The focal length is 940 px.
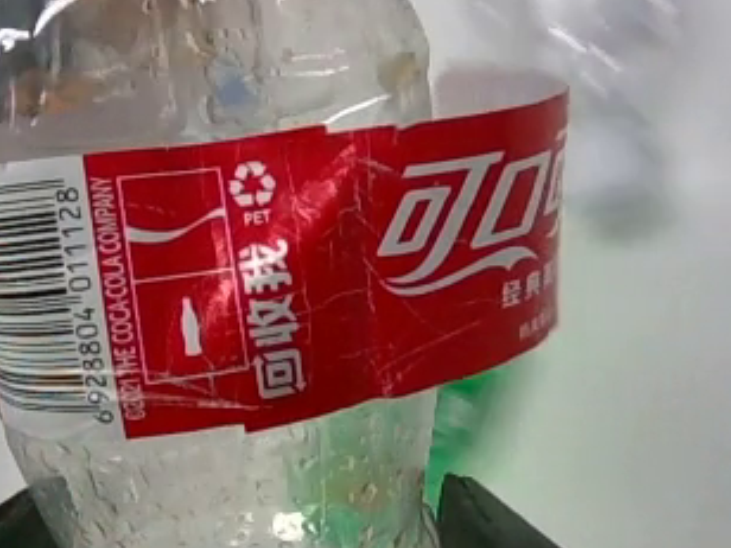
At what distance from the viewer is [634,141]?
328 mm

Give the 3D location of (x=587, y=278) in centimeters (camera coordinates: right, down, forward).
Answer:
(7.8, 0.2, 34.2)

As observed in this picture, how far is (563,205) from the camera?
34.5cm

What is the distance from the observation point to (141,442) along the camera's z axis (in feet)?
0.34

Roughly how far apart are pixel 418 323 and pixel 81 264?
0.127ft

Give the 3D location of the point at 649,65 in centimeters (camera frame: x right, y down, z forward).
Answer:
(9.2, -6.7, 32.3)

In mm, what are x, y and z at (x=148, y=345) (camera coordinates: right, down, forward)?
(-23, 8, 98)

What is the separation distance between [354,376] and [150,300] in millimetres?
25

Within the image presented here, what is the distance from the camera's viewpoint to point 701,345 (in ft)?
1.05

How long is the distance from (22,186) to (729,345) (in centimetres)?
26.8

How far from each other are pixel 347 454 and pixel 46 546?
4.5cm

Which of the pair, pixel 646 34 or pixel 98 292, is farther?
pixel 646 34

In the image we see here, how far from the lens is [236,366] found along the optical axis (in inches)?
3.95

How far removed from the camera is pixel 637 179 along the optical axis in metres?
0.33

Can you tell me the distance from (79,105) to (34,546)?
59 mm

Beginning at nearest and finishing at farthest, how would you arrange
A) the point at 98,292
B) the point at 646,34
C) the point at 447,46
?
1. the point at 98,292
2. the point at 646,34
3. the point at 447,46

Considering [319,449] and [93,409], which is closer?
[93,409]

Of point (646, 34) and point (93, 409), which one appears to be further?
point (646, 34)

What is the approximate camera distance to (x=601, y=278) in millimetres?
338

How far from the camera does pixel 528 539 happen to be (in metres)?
0.11

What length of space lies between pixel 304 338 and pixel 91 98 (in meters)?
0.04

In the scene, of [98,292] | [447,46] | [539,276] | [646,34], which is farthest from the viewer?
[447,46]

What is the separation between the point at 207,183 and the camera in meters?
0.10
